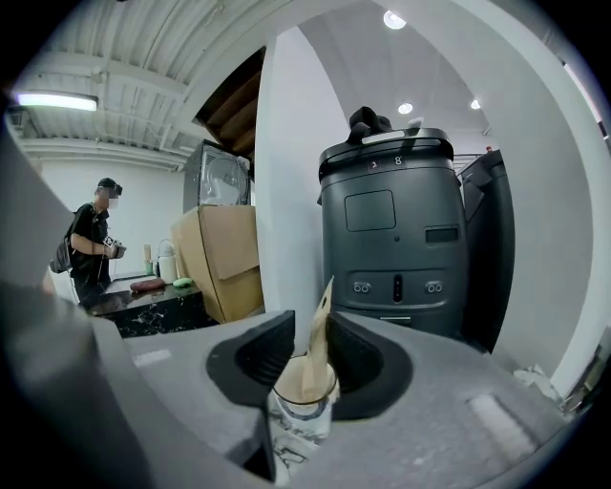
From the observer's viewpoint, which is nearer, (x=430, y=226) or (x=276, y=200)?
(x=430, y=226)

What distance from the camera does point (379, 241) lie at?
427mm

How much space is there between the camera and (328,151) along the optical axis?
1.458ft

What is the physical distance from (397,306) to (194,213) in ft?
2.49

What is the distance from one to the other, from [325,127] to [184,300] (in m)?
1.64

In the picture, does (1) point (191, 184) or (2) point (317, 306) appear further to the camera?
(1) point (191, 184)

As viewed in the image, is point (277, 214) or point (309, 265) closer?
point (277, 214)

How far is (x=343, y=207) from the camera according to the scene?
0.49m

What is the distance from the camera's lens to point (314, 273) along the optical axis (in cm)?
81.1

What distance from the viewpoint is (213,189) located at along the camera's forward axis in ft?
3.64

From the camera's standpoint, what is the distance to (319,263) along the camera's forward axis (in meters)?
0.87

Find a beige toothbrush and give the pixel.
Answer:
(319, 333)

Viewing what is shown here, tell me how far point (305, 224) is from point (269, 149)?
15.80 inches

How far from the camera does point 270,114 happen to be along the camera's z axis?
0.53 metres

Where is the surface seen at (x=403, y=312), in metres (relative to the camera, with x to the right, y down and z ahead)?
(0.303, 0.232, 0.386)

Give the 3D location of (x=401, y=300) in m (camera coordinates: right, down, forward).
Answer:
(0.294, 0.191, 0.393)

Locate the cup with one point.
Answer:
(303,407)

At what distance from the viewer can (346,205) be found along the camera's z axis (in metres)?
0.48

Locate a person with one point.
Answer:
(95, 248)

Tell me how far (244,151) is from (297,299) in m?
2.22
